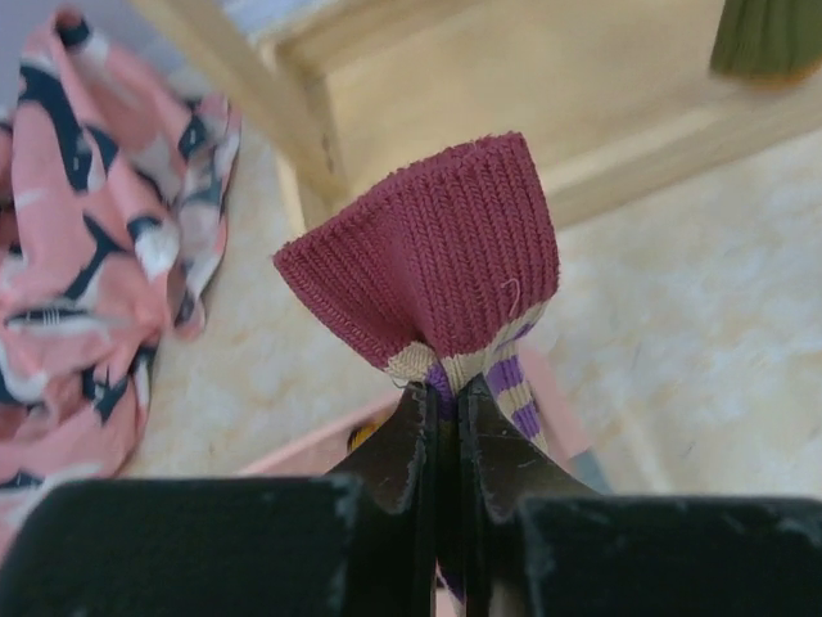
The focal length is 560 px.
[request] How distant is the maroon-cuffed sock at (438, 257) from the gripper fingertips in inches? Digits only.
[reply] 1.7
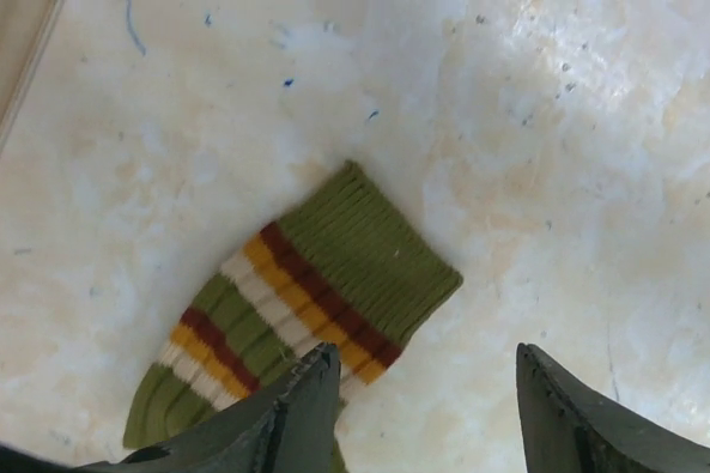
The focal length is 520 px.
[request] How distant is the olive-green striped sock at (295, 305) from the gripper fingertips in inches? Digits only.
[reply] 3.0
